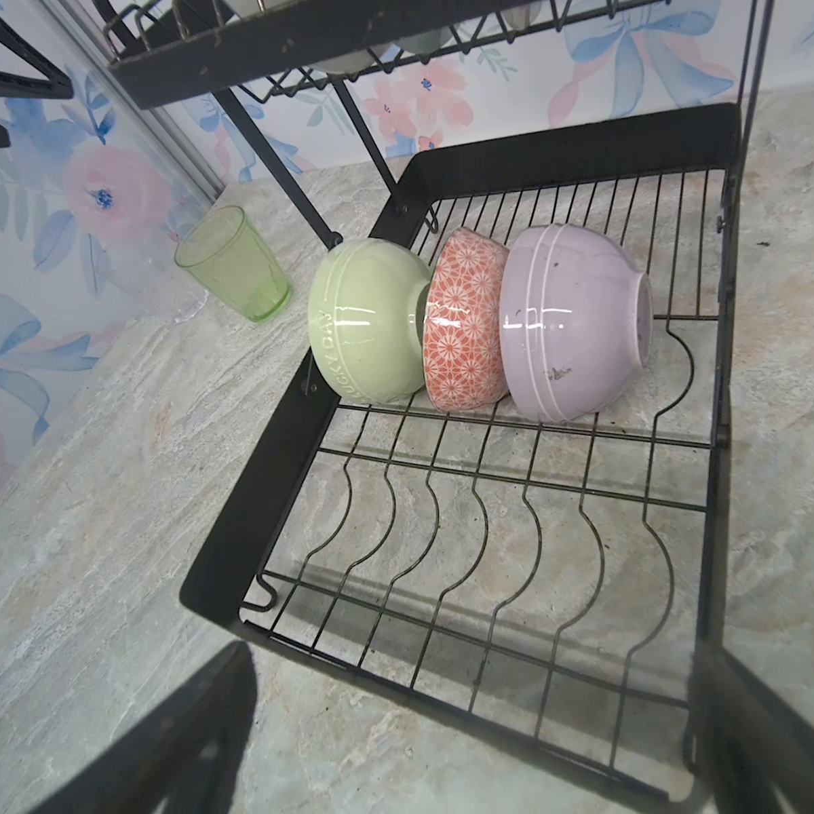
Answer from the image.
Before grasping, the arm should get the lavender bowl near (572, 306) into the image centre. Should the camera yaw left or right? right
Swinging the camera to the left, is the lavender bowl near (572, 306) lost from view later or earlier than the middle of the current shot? earlier
